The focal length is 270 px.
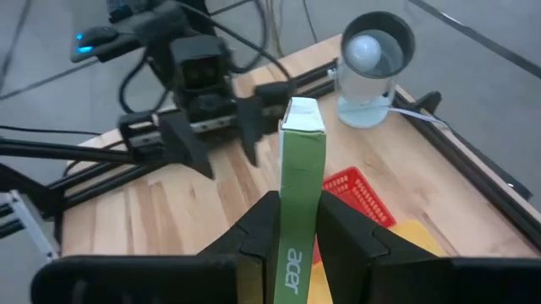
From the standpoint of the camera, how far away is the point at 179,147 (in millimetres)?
274

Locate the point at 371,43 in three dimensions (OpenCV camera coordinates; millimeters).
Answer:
(159, -175, 432)

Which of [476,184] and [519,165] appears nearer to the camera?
[476,184]

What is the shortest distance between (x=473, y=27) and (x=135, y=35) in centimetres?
238.5

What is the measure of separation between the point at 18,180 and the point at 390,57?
67.3 cm

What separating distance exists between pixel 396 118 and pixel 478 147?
1193mm

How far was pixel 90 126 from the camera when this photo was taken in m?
1.952

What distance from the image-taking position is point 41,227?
1.671ft

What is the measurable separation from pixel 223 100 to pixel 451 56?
2.044 meters

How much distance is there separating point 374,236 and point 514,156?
1747 mm

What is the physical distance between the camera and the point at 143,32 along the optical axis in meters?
0.291

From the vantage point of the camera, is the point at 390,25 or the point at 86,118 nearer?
the point at 390,25

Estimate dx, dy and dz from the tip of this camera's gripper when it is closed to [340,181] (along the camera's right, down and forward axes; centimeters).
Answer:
(10.4, 2.7, 34.6)

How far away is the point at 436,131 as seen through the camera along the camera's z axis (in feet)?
1.658

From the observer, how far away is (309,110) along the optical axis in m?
0.125

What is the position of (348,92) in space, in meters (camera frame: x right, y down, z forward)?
(0.142, -0.113, 0.502)

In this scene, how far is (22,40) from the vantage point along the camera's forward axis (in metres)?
2.928

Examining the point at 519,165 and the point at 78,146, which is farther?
the point at 519,165

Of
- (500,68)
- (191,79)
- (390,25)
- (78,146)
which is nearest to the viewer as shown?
(191,79)

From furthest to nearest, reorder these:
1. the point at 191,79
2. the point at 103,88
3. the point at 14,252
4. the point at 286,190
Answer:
the point at 103,88
the point at 14,252
the point at 191,79
the point at 286,190

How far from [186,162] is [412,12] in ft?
8.180

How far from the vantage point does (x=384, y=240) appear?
6.6 cm

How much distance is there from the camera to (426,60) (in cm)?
182.6

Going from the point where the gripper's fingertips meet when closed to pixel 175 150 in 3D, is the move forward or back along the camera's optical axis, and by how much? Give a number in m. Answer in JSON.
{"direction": "forward", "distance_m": 0.169}

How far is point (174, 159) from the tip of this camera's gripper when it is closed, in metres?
0.209

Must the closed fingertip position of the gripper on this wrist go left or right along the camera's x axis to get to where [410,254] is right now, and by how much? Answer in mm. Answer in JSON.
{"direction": "right", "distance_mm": 20}

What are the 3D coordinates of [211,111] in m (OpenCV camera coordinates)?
(-0.064, -0.046, 0.295)
